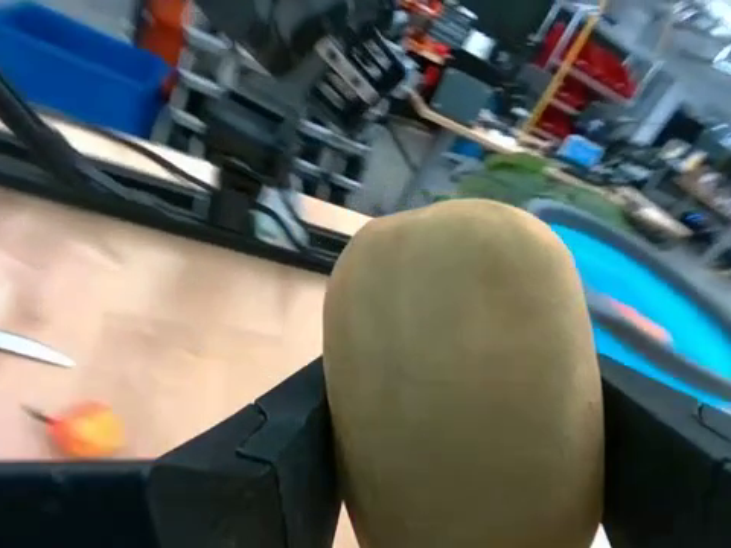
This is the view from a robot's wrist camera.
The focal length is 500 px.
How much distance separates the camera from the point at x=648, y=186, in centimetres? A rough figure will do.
Depth: 465 centimetres.

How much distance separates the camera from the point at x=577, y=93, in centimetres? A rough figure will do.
Depth: 458 centimetres.

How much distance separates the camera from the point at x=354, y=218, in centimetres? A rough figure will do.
Depth: 71 centimetres.

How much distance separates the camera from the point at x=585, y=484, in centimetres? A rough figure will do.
Depth: 7 centimetres.

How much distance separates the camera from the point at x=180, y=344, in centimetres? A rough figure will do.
Depth: 40 centimetres.

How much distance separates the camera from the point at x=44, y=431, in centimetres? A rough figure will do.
Depth: 31 centimetres.

